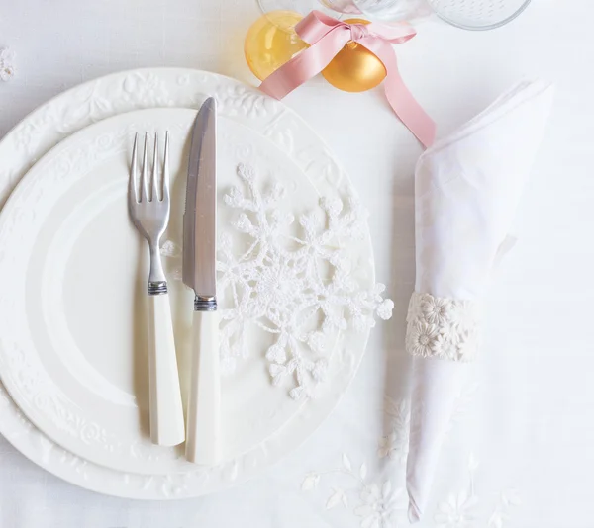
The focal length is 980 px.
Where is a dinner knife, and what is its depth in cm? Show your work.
Position in the image: (203, 290)
Edges: (203, 462), (206, 100)
Span in pixels = √((206 − 203)² + (462 − 100)²) = 362 px
Real span ≈ 22.7 cm
Distance from the camera = focal length × real span ÷ span in pixels = 980 × 22.7 ÷ 362 = 61.5 cm
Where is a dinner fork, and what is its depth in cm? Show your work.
Position in the image: (160, 309)
Edges: (146, 134), (169, 443)
Span in pixels = √((169 − 146)² + (443 − 134)²) = 310 px
Real span ≈ 19.2 cm
Distance from the camera = focal length × real span ÷ span in pixels = 980 × 19.2 ÷ 310 = 60.7 cm
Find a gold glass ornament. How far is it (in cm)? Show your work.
Position in the image: (354, 67)
Edges: (346, 91), (368, 21)
Span in pixels = √((368 − 346)² + (91 − 21)²) = 73 px
Real span ≈ 4.8 cm
Distance from the camera = focal length × real span ÷ span in pixels = 980 × 4.8 ÷ 73 = 64.4 cm
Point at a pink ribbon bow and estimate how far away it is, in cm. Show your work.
Position in the image: (330, 46)
Edges: (296, 31), (435, 124)
Span in pixels = √((435 − 296)² + (124 − 31)²) = 167 px
Real span ≈ 10.8 cm
Distance from the camera = focal length × real span ÷ span in pixels = 980 × 10.8 ÷ 167 = 63.4 cm
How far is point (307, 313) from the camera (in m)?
0.64
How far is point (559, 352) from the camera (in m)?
0.69
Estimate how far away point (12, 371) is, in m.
0.61
